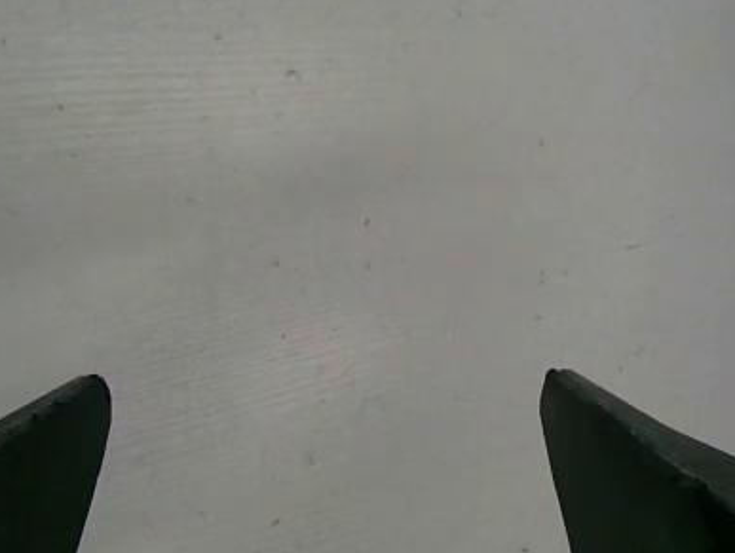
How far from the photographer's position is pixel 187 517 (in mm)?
300

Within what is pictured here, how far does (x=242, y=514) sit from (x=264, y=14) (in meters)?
0.204

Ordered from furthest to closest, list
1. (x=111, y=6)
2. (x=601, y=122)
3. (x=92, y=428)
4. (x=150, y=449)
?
(x=601, y=122), (x=150, y=449), (x=111, y=6), (x=92, y=428)

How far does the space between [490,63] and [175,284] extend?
0.571 feet

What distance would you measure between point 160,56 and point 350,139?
8.4cm

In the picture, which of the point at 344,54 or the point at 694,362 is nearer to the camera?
the point at 344,54

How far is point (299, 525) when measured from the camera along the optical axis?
32.3cm

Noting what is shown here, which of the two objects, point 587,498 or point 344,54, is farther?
point 344,54

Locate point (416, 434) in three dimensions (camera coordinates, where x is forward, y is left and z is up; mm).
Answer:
(345, -23, -73)

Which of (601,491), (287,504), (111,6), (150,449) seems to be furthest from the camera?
(287,504)

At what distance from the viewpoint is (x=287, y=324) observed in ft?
1.016

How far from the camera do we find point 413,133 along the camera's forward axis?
32.6 cm

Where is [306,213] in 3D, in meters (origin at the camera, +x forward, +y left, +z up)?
(0.307, 0.025, 0.026)

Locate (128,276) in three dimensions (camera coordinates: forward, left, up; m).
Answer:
(0.278, 0.090, 0.000)

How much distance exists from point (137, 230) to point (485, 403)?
0.601ft

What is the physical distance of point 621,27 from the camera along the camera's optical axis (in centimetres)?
37.2

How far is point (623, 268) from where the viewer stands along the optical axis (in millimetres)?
391

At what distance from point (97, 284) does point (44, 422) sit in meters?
0.166

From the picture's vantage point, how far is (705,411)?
0.433 metres

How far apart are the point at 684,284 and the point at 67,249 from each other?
1.056ft

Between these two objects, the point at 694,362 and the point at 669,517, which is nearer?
the point at 669,517

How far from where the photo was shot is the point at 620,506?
10.8 cm

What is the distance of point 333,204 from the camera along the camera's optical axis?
0.312m
